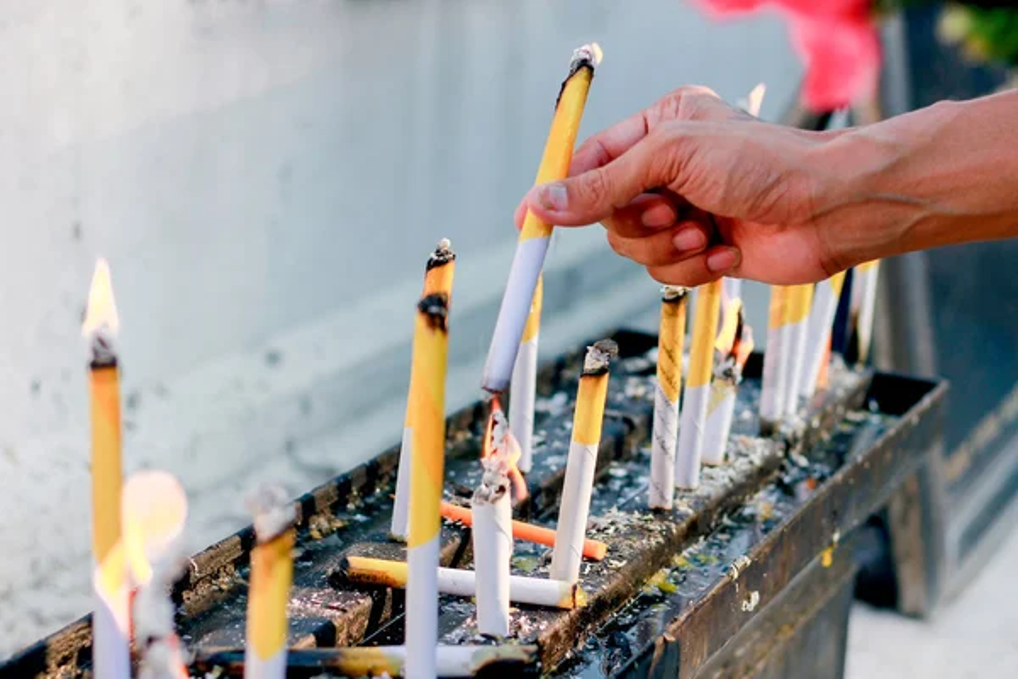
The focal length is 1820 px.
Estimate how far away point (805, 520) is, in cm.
93.0
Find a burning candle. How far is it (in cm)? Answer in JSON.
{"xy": [536, 226], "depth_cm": 77.0}
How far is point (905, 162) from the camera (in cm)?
85.2
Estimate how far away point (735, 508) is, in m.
0.94
